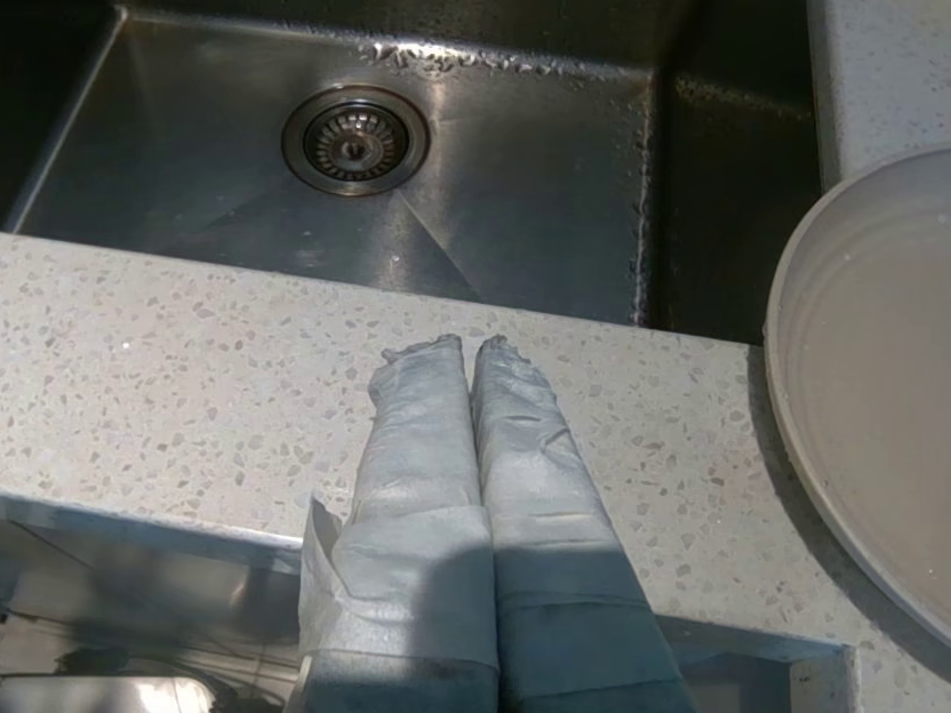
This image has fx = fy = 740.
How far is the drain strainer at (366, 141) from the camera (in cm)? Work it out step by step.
Real size ~ 11.7 cm
Endpoints: (282, 141), (426, 141)
Size in the image = 426 - 282 = 144 px
Distance = focal length * real size / size in the image = 740 * 11.7 / 144 = 60.1 cm
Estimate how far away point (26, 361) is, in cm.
26.1
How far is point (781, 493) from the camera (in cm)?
23.9
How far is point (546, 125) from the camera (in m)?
0.603
